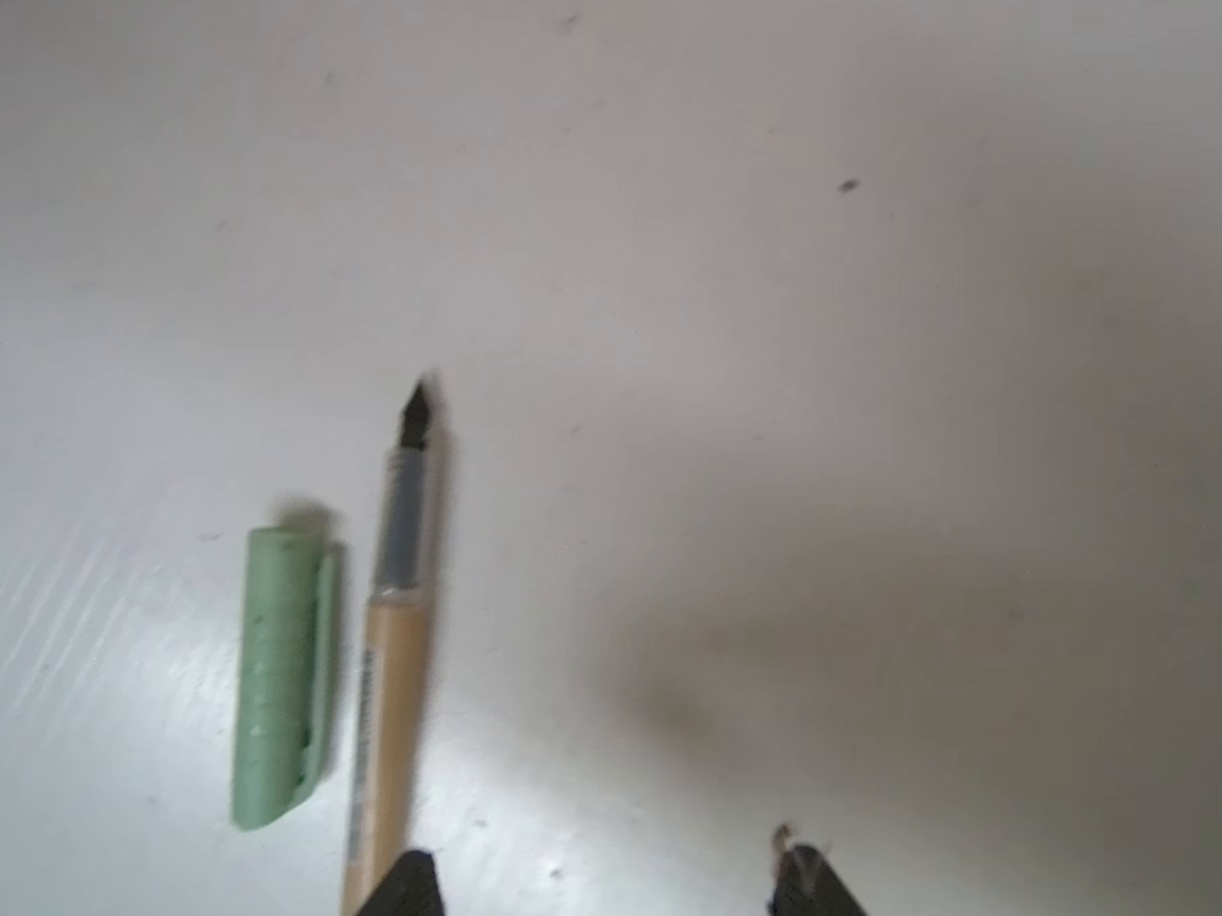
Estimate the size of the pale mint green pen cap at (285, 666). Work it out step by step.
Physical size ≈ 5.7 cm
Endpoints: (276, 819), (295, 529)
Size in pixels = √((295 − 276)² + (819 − 529)²) = 291 px
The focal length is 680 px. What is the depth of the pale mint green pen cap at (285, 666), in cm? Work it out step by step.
Distance = focal length × physical size ÷ size in pixels = 680 × 5.7 ÷ 291 = 13.3 cm
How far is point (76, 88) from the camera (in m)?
0.149
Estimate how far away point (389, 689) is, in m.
0.144
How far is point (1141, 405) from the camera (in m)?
0.151
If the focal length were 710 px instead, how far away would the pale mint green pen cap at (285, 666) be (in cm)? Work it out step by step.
Distance = focal length × physical size ÷ size in pixels = 710 × 5.7 ÷ 291 = 13.9 cm
